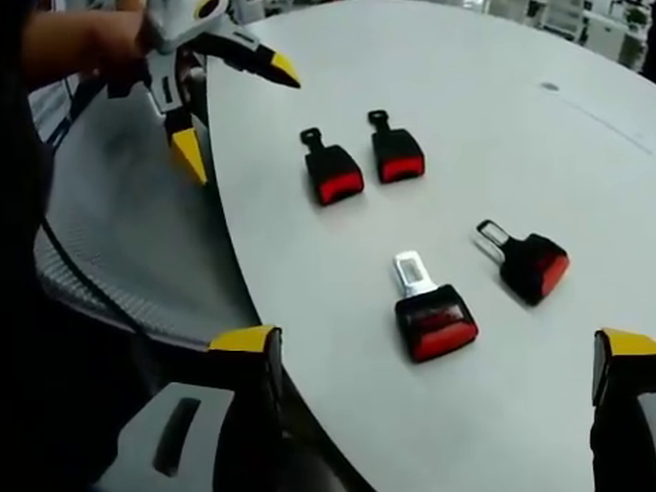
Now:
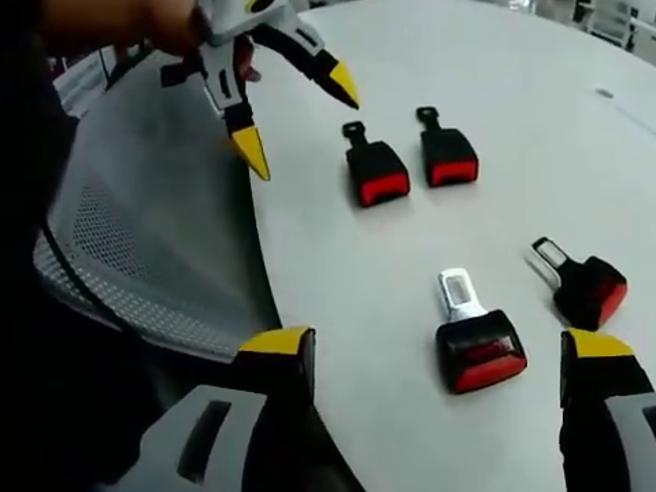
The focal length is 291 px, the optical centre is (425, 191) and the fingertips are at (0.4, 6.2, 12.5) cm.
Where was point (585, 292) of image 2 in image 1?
[527, 265]
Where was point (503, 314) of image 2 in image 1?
[451, 288]
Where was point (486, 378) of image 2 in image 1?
[443, 346]
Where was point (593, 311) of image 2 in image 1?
[537, 282]
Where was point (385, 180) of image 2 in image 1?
[341, 179]
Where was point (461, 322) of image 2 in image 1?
[415, 297]
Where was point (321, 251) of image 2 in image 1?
[287, 247]
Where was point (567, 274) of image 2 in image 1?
[510, 251]
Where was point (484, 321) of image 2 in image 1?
[435, 295]
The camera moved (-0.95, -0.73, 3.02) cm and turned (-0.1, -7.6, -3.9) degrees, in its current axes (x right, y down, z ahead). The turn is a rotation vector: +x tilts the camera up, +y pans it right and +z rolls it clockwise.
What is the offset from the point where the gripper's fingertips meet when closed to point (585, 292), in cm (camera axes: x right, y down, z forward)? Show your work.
Match in image 1: (527, 265)
Lens distortion: too large to triangulate
Estimated depth ≈ 18.0 cm
Right of the camera ≈ 11.6 cm
Down from the camera ≈ 7.4 cm
Offset = (right, down, depth) - fingertips = (11.6, 7.4, 18.0) - (0.4, 6.2, 12.5) = (11.2, 1.2, 5.5) cm
Would closing now pinch that exact spot? no
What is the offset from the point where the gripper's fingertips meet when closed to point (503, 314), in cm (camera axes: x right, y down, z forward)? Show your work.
Match in image 1: (451, 288)
Lens distortion: too large to triangulate
Estimated depth ≈ 17.5 cm
Right of the camera ≈ 5.1 cm
Down from the camera ≈ 8.1 cm
Offset = (right, down, depth) - fingertips = (5.1, 8.1, 17.5) - (0.4, 6.2, 12.5) = (4.7, 1.9, 5.0) cm
Would closing now pinch that exact spot? no
